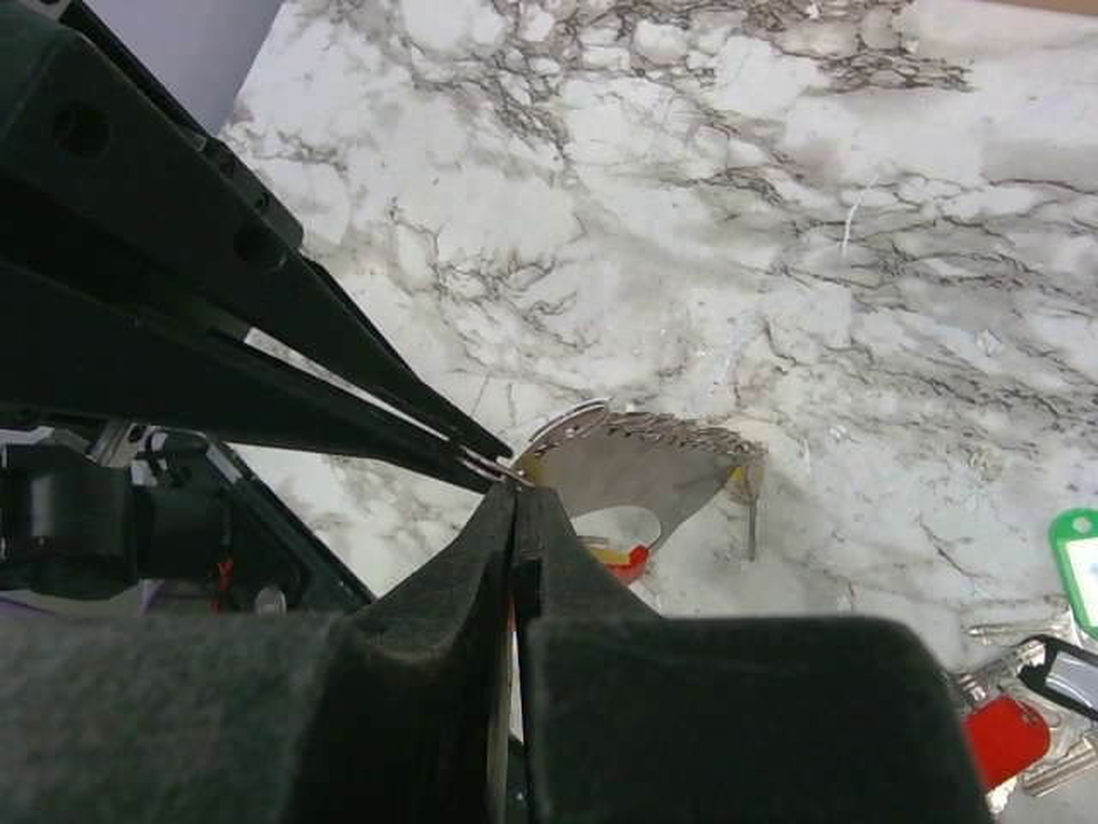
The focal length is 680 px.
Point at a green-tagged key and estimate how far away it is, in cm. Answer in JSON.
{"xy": [1073, 533], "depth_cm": 24.8}
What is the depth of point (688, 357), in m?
0.337
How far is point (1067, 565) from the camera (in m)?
0.247
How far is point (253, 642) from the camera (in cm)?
3.3
